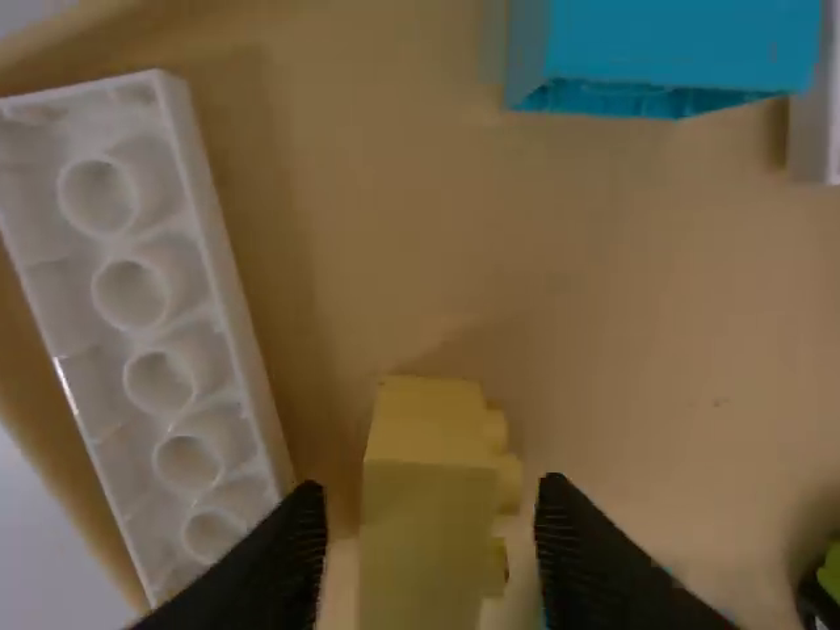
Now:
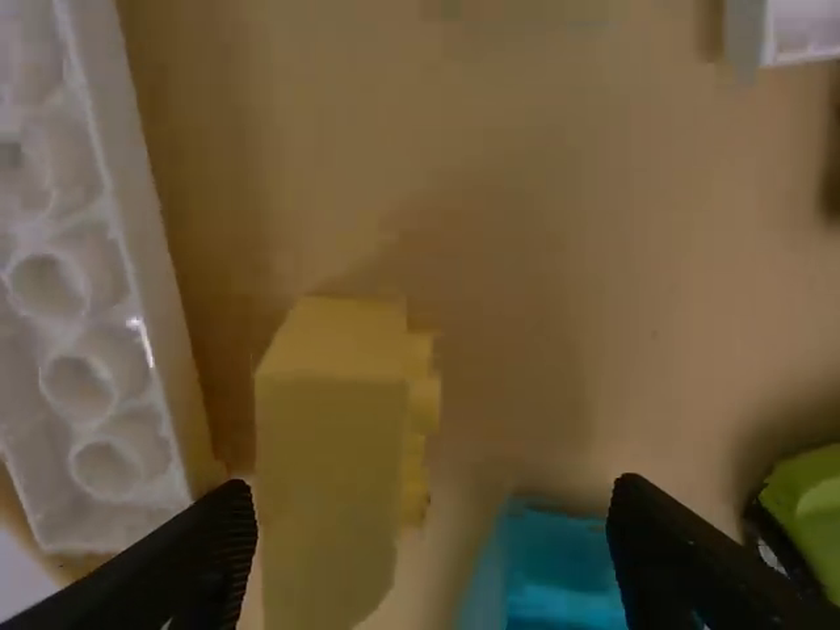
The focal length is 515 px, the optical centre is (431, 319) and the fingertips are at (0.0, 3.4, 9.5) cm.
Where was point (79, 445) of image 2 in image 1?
[188, 517]
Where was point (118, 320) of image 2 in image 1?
[225, 402]
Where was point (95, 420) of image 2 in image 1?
[201, 493]
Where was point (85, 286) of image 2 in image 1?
[191, 375]
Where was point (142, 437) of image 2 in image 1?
[245, 507]
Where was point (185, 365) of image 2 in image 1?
[282, 440]
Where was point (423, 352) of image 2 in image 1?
[500, 431]
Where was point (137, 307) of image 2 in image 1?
[242, 391]
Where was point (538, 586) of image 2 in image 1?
out of view
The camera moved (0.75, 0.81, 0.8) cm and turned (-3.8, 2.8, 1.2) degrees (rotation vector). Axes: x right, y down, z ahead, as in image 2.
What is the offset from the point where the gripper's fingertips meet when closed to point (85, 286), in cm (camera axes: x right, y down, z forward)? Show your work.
Same point in image 1: (191, 375)
Lens distortion: small
With the camera's turn undone = (191, 375) rotated by (3.8, -2.8, -1.2) degrees = (162, 347)
Parallax in x = 162 - 85 = 77 px
Pixels from centre = 162 - 431 = -269 px
Depth = (focal length * move right - pixels from centre * move ahead) / parallax = (515 * 0.75 - (-269) * 0.8) / 77 = (386.25 - (-215.2)) / 77 = 601.45 / 77 = 7.8 cm
Right of the camera = (x - centre x) * depth / focal length = (85 - 431) * 7.8 / 515 = -5.2 cm
Down from the camera = (y - centre y) * depth / focal length = (286 - 319) * 7.8 / 515 = -0.5 cm
Offset = (right, down, depth) - fingertips = (-5.2, -0.5, 7.8) - (0.0, 3.4, 9.5) = (-5.2, -3.9, -1.7) cm
If I closed now, would that point be between the fingertips? no
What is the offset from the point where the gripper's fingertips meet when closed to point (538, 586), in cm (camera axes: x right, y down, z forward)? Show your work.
Same point in image 1: out of view, so can't triangulate
Estimated depth: about 9.6 cm
Right of the camera = (x - centre x) * depth / focal length = (538 - 431) * 9.6 / 515 = 2.0 cm
Down from the camera = (y - centre y) * depth / focal length = (586 - 319) * 9.6 / 515 = 5.0 cm
Offset = (right, down, depth) - fingertips = (2.0, 5.0, 9.6) - (0.0, 3.4, 9.5) = (2.0, 1.6, 0.1) cm
If I closed now, would that point be between the fingertips? maybe
